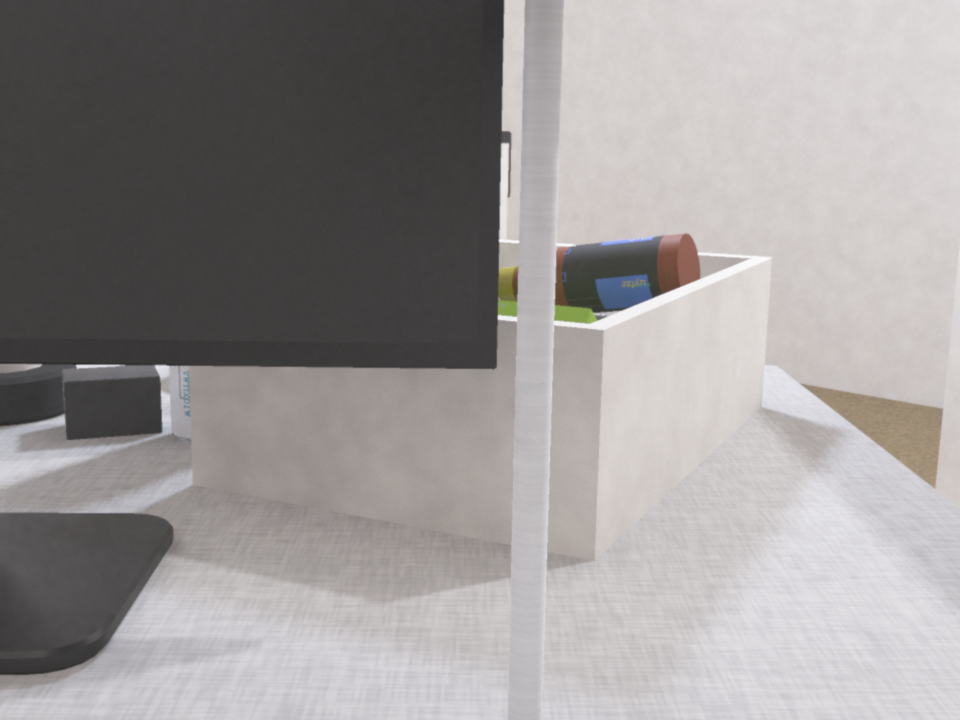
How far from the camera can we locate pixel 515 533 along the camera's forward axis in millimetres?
355

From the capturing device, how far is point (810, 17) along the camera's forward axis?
3813 mm

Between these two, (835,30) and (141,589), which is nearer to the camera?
(141,589)

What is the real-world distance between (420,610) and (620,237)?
13.165 feet

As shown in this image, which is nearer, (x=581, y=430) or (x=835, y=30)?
(x=581, y=430)

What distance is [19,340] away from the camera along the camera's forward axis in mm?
511

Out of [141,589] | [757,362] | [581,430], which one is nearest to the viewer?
[141,589]

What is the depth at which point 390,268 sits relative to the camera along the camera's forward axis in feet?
1.67

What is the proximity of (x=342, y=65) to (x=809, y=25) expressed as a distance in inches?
143.93

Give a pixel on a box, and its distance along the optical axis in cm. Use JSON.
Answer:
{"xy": [112, 401], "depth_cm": 79.8}

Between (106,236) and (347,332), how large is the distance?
11.2cm

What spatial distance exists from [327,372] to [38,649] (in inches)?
9.15

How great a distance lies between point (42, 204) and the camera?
499 mm

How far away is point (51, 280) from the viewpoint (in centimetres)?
50.6

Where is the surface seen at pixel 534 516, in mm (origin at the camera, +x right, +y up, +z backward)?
(17, -48, -352)

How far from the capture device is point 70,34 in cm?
48.5

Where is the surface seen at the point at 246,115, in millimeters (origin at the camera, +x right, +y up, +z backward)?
(-100, 105, -494)

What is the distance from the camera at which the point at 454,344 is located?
517mm
